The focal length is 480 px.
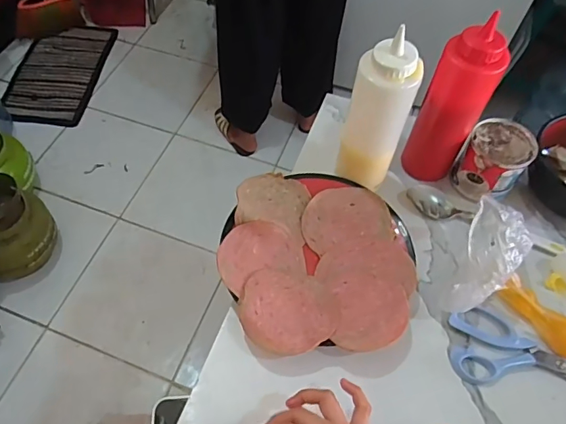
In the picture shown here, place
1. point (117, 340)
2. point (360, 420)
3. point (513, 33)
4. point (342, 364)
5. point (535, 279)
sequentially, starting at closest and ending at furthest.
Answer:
point (360, 420) → point (342, 364) → point (535, 279) → point (117, 340) → point (513, 33)

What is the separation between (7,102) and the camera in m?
1.799

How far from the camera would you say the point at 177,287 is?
139.0 cm

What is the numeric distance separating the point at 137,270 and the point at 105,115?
741 mm

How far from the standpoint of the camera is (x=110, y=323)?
1358mm

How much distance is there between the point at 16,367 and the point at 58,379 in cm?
13.1

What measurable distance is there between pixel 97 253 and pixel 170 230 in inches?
9.50

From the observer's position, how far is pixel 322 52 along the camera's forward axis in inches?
59.22

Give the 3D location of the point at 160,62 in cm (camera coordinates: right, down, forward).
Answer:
(-51.4, -62.7, 195.4)

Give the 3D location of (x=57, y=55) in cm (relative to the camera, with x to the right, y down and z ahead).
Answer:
(-95.3, -66.3, 194.9)

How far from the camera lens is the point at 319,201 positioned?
593 millimetres

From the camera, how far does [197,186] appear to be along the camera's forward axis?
1.577 metres

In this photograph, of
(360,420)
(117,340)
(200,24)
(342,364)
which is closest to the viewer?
(360,420)

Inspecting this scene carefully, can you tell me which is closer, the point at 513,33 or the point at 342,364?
the point at 342,364

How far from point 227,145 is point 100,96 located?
0.570m

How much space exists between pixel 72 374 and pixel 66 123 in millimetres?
978

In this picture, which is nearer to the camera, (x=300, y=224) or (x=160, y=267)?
(x=300, y=224)

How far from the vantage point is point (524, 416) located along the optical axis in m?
0.483

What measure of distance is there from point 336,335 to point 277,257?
0.115 metres

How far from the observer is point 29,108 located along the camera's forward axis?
180.0cm

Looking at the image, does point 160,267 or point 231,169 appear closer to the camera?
point 160,267

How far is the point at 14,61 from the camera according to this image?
1.955 metres

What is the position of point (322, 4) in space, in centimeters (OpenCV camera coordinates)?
(11.1, -59.5, 137.1)
